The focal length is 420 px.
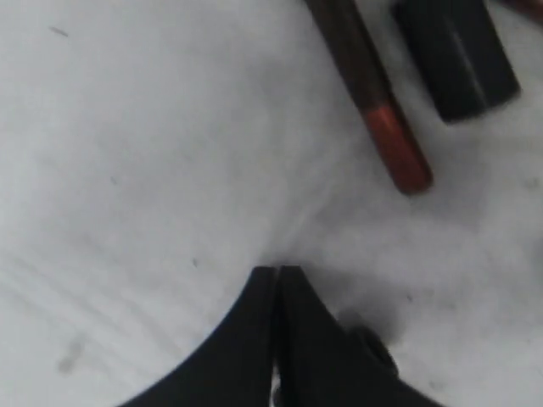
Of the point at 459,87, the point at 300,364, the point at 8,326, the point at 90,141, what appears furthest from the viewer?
the point at 8,326

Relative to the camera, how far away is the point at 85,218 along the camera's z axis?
12.8cm

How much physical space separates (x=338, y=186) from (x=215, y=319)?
0.193 feet

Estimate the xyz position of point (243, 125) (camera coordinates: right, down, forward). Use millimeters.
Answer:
(-8, -17, 116)

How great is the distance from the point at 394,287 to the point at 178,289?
67mm

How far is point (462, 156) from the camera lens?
0.378 ft

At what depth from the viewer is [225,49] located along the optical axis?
11.1cm

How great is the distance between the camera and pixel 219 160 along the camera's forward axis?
0.393ft

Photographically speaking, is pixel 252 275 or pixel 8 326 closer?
pixel 252 275

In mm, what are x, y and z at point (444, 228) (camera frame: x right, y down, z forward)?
(50, 12, 122)

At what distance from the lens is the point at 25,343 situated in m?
0.144

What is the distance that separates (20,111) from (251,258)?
0.257 ft

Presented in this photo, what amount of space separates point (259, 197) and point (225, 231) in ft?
0.049

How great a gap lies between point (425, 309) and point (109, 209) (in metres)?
0.101

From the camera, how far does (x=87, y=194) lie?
4.95 inches

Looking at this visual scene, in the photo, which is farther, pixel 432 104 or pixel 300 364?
pixel 432 104

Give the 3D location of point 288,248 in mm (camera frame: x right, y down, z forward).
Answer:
(5, 19, 127)

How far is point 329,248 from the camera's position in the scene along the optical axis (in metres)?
0.126

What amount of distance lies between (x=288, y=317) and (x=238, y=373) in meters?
0.023

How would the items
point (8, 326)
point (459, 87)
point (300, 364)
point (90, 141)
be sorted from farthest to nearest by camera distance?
point (8, 326) → point (90, 141) → point (459, 87) → point (300, 364)

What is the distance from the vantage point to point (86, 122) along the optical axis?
0.390ft

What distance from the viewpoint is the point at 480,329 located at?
131 millimetres

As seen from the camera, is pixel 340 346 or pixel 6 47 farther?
pixel 6 47
